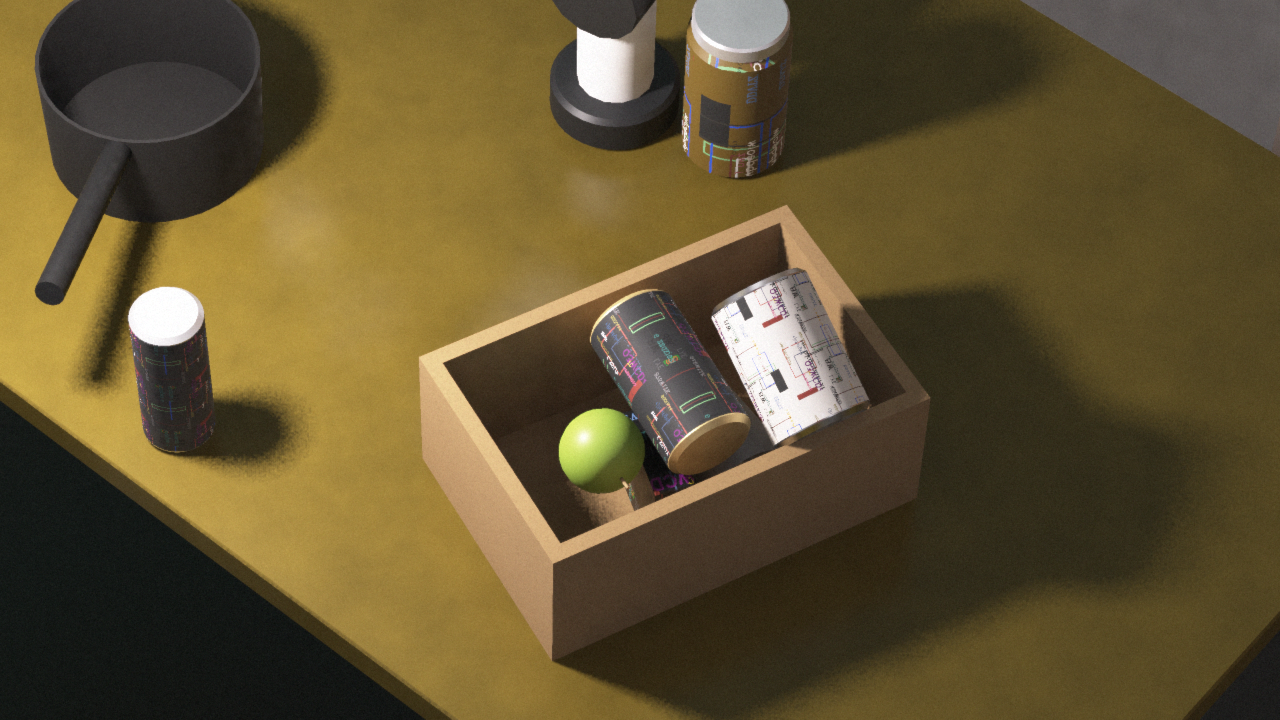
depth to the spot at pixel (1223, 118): 4.0 meters.
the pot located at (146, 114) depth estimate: 3.0 meters.
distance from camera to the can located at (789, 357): 2.6 meters.
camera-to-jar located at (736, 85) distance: 2.8 meters.
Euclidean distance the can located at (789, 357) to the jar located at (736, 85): 0.3 meters.
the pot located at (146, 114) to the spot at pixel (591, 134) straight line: 0.3 meters.
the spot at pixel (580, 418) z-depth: 2.7 meters.
